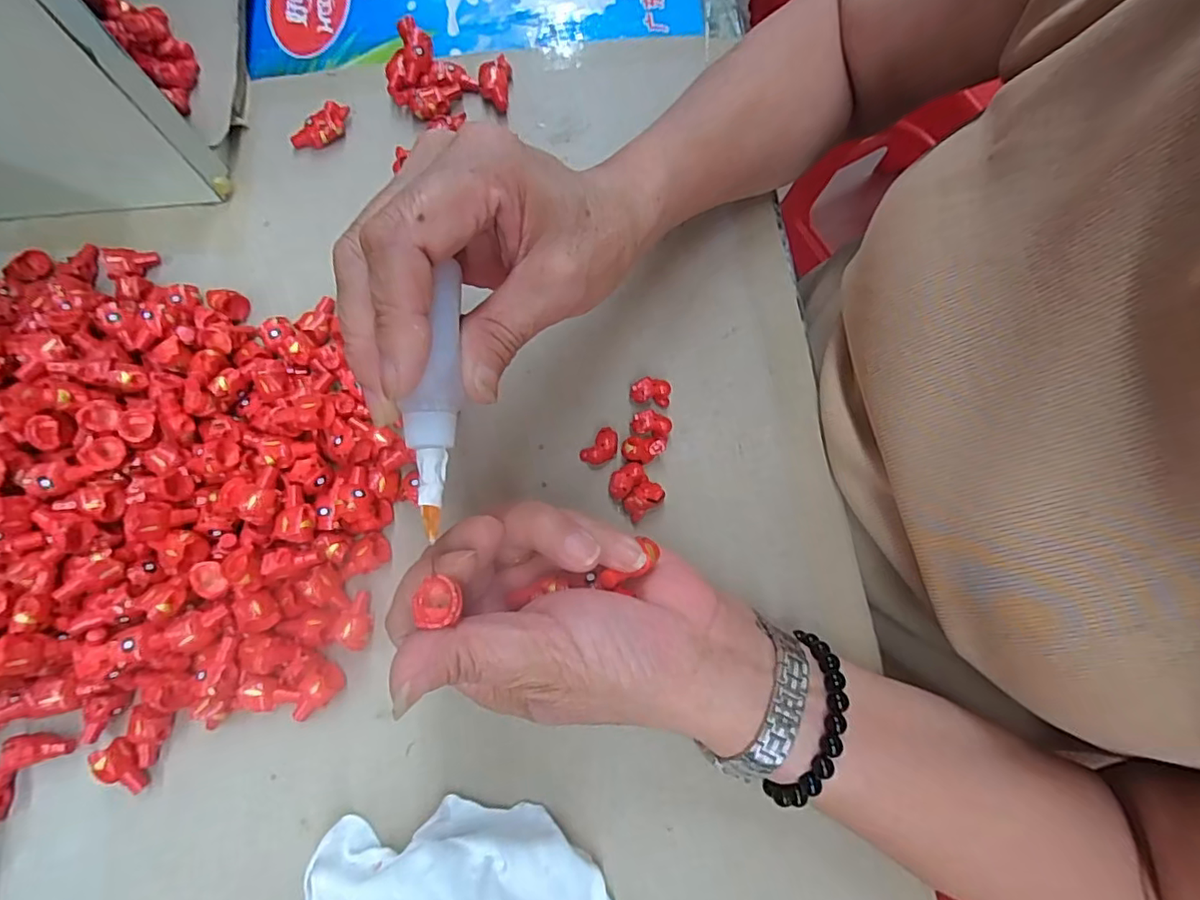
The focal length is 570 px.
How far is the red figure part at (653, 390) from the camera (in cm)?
29.7
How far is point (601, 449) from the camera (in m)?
0.283
